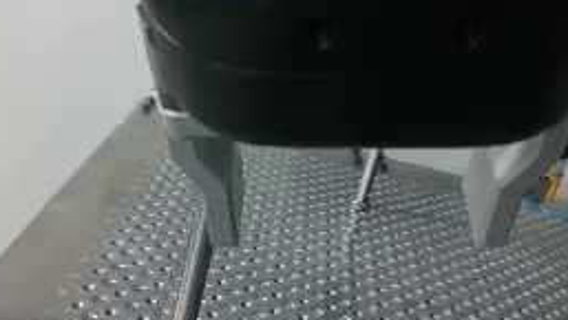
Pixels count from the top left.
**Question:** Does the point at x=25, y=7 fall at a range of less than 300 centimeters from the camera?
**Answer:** yes

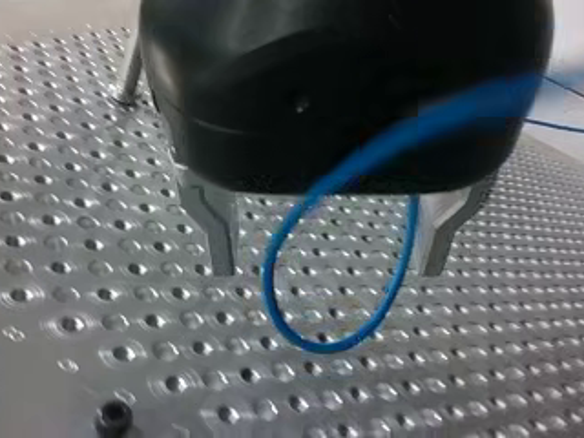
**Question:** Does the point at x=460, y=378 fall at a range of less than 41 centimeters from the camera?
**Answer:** yes

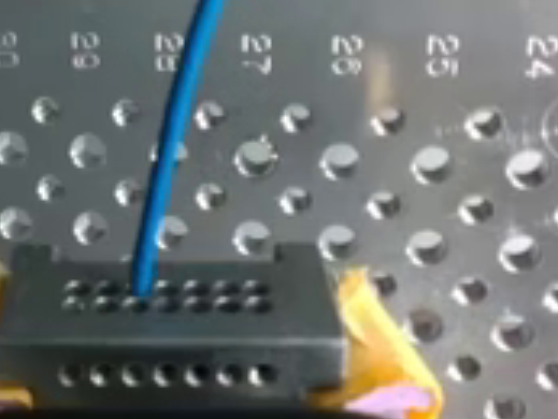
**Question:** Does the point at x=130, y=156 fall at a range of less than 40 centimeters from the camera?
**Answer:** yes

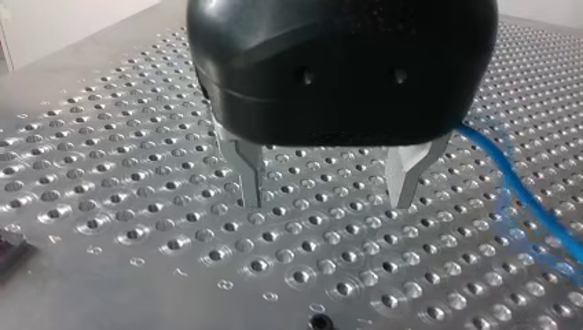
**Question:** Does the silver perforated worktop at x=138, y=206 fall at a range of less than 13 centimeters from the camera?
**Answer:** no

